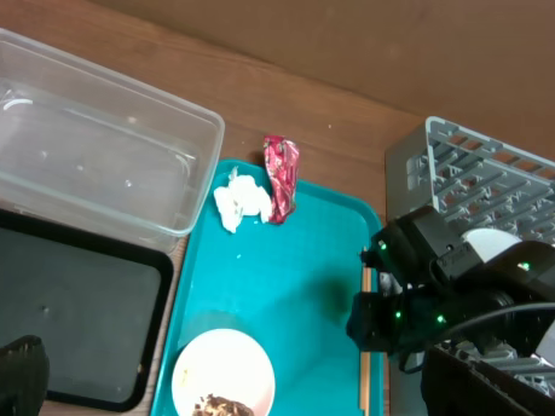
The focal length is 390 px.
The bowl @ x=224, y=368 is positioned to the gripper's left.
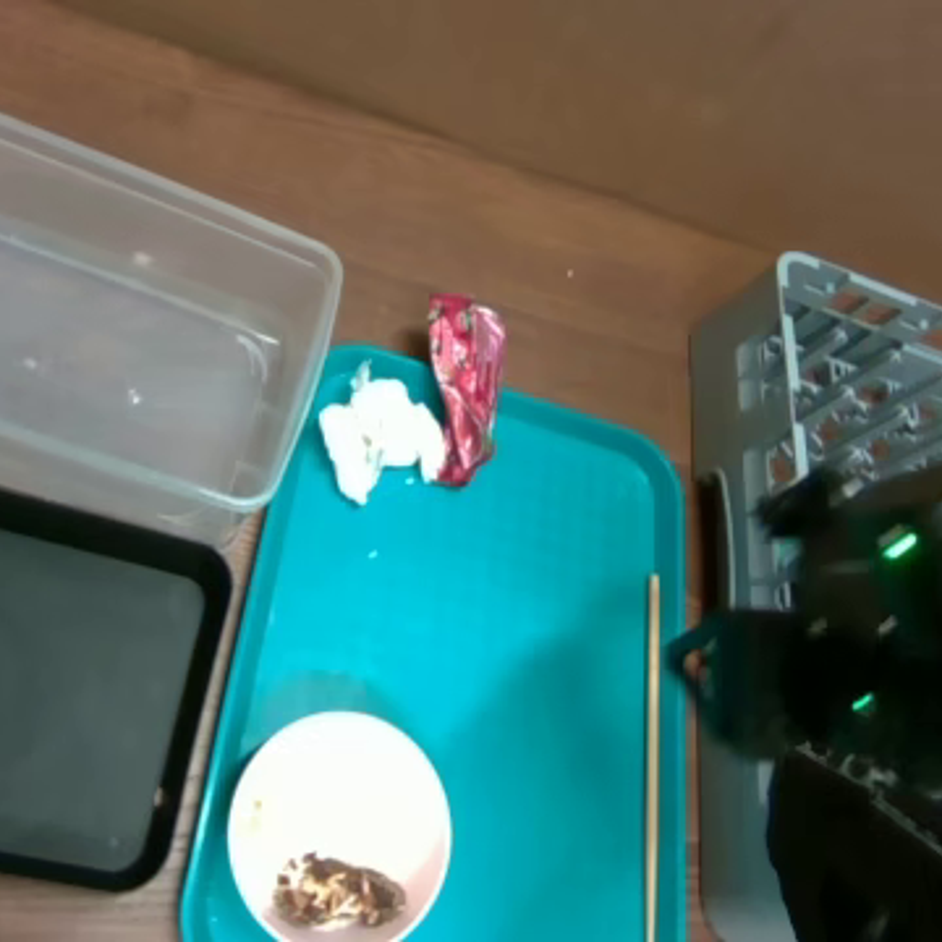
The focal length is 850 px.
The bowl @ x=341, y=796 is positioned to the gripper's left.
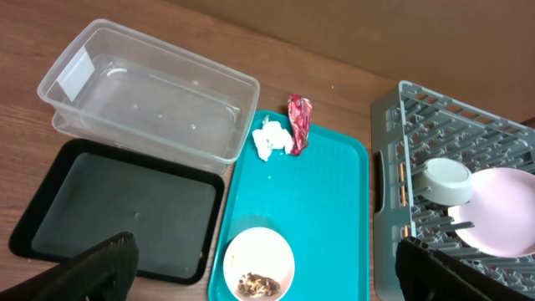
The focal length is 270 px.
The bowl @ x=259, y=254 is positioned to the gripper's left.
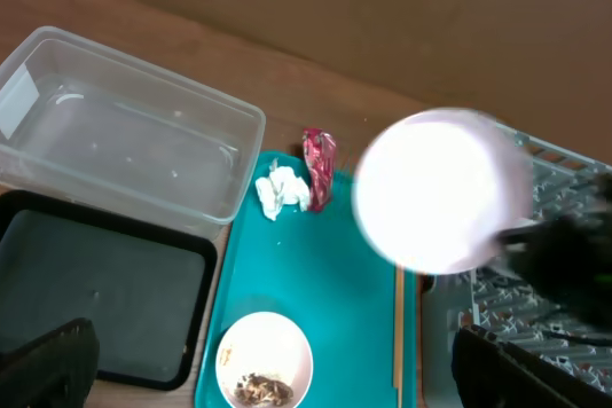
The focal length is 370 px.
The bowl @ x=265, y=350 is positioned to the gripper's left.
